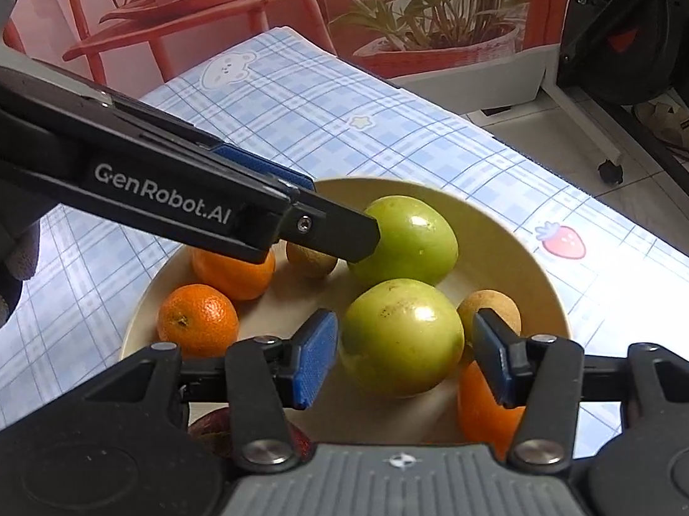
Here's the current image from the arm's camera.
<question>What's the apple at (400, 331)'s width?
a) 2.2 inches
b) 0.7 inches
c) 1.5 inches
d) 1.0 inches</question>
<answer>c)</answer>
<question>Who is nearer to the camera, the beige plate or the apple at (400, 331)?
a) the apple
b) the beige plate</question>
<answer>a)</answer>
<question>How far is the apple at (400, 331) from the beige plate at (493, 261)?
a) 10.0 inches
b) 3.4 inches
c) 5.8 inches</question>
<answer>b)</answer>
